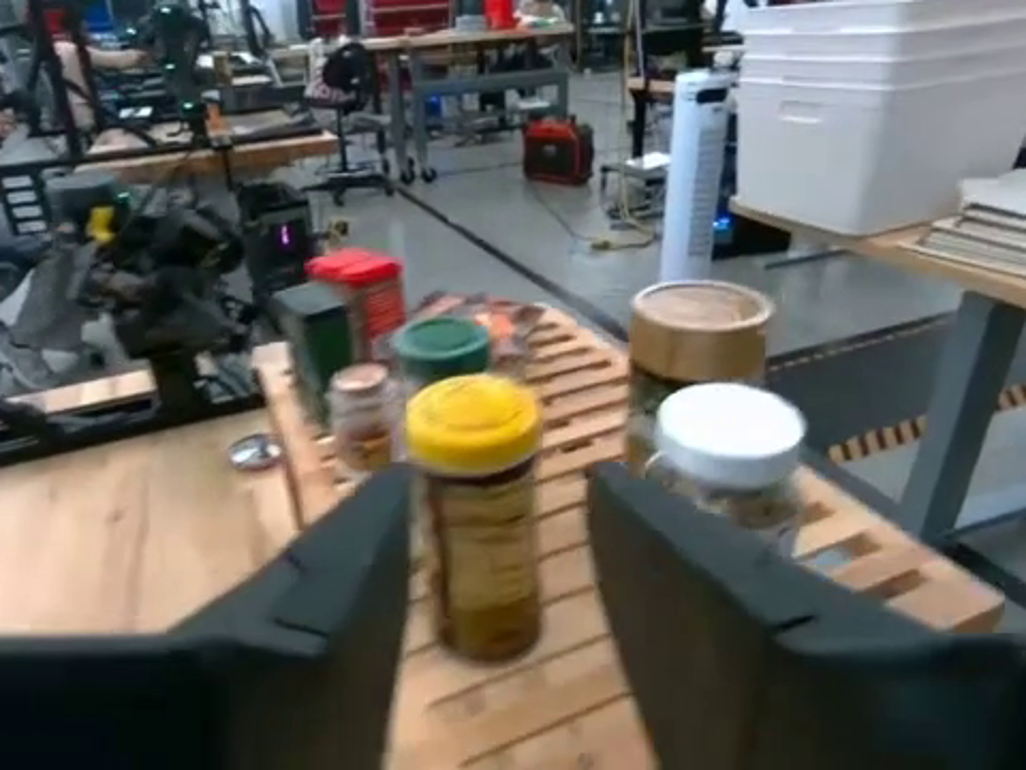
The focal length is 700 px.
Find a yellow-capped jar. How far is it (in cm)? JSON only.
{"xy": [471, 413], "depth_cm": 24.0}
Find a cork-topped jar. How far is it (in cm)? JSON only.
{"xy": [700, 319], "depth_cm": 29.3}
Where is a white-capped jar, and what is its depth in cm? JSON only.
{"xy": [732, 428], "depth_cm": 22.3}
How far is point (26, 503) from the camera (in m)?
0.708
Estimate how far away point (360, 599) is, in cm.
6.5
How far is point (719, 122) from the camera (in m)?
2.135
